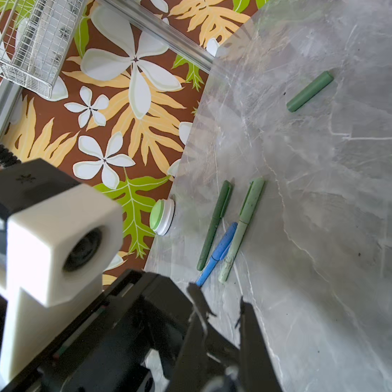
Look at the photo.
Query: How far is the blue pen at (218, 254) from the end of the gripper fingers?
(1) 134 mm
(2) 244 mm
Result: (2) 244 mm
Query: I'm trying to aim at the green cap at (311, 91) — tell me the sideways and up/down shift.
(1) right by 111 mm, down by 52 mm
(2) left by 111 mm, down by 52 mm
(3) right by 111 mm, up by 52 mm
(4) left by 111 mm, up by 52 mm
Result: (3) right by 111 mm, up by 52 mm
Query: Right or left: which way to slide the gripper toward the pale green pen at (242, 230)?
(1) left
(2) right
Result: (2) right
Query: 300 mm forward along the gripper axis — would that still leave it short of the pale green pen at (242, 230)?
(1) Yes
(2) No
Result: (2) No
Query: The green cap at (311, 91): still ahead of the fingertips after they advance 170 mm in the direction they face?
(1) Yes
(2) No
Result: (1) Yes
